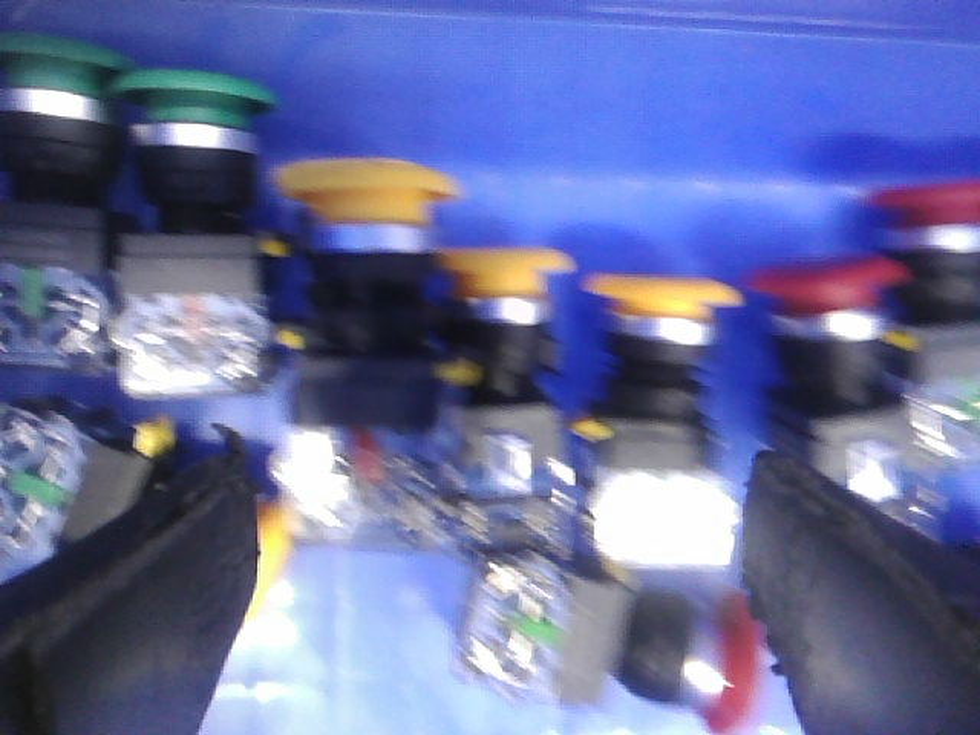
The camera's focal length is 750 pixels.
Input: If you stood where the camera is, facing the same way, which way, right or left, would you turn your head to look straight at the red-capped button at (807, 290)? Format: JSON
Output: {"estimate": "right"}
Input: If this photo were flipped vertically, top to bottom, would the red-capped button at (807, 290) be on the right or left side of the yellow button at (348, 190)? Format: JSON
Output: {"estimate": "right"}
